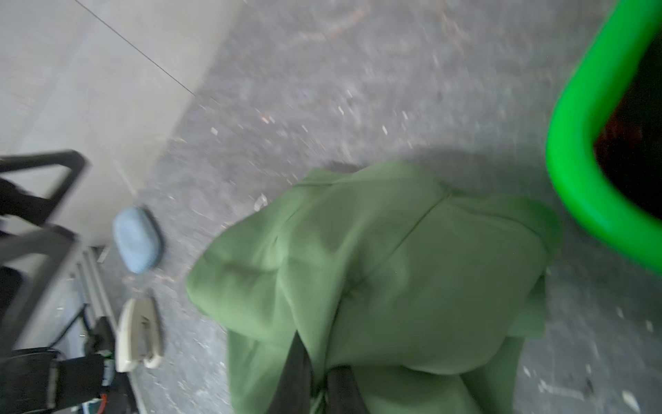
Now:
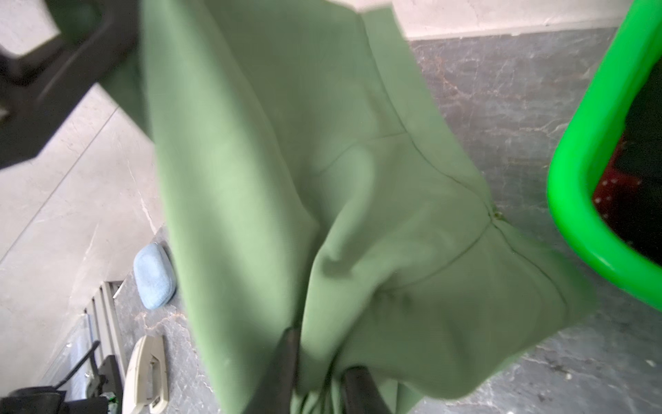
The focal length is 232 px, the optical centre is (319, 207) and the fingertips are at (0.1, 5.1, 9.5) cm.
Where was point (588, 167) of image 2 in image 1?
[591, 121]
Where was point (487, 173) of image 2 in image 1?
[481, 125]
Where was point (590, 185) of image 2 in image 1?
[592, 140]
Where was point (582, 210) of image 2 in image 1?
[583, 167]
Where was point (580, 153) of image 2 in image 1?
[585, 106]
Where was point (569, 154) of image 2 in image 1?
[572, 107]
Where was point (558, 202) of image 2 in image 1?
[556, 159]
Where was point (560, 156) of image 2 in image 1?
[562, 110]
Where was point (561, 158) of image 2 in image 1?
[563, 112]
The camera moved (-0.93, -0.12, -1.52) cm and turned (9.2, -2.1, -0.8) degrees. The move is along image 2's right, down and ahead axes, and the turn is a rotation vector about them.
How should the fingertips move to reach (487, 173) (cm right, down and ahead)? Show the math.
Match in image 1: (481, 125)
Lens distortion: small
Without the rotation = (481, 125) rotated by (-9.2, 2.1, 0.8) degrees = (488, 166)
Parallax in y = 166 − 173 = -7 px, too small to triangulate
Depth ≈ 25.0 cm
Right of the camera ≈ 18.1 cm
Down from the camera ≈ -3.4 cm
From the fingertips = (right, down, depth) − fingertips = (18.1, -3.4, 25.0) − (0.1, 5.1, 9.5) = (18.0, -8.5, 15.5) cm
Would closing now pinch that exact spot? no
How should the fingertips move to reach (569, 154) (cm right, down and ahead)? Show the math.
Match in image 1: (572, 107)
Lens distortion: small
Without the rotation = (572, 107) rotated by (-9.2, 2.1, 0.8) degrees = (578, 149)
Parallax in x = 578 − 569 = 9 px, too small to triangulate
Depth ≈ 14.3 cm
Right of the camera ≈ 15.4 cm
Down from the camera ≈ -3.0 cm
From the fingertips = (right, down, depth) − fingertips = (15.4, -3.0, 14.3) − (0.1, 5.1, 9.5) = (15.3, -8.1, 4.8) cm
Would closing now pinch that exact spot? no
